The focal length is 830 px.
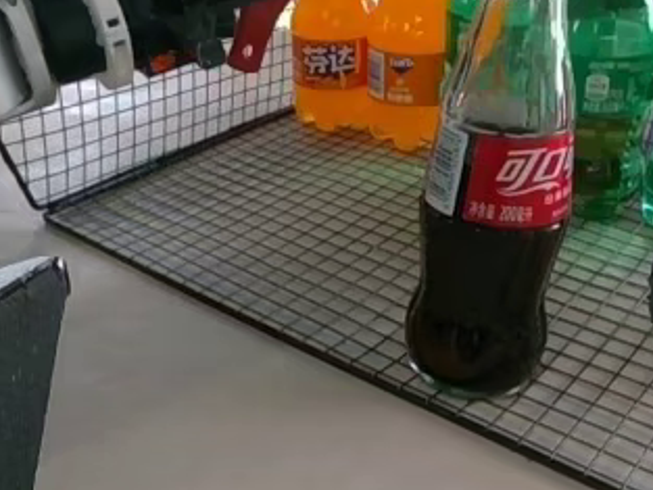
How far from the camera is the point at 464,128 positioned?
302mm

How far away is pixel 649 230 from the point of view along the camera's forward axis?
0.442 m

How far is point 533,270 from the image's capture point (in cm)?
31.8

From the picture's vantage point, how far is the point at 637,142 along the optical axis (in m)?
0.437

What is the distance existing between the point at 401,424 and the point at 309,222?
150 mm

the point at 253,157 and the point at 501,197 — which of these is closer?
the point at 501,197

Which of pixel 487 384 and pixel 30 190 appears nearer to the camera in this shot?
pixel 487 384

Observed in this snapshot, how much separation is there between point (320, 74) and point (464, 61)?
9.88 inches

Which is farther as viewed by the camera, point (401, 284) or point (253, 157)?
point (253, 157)

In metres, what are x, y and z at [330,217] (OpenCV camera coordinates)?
(0.002, -0.015, 0.445)

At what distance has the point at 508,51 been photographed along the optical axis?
290 mm

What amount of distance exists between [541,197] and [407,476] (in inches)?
4.35

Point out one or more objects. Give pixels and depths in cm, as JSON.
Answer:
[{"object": "red bottle opener", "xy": [257, 30], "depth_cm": 40.3}]

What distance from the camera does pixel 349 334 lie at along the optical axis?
14.15 inches

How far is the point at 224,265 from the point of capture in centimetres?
39.9

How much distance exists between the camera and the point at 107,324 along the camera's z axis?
0.355 m

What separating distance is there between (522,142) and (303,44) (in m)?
0.277

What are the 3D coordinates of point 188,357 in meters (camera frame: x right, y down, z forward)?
(-0.057, 0.047, 0.345)
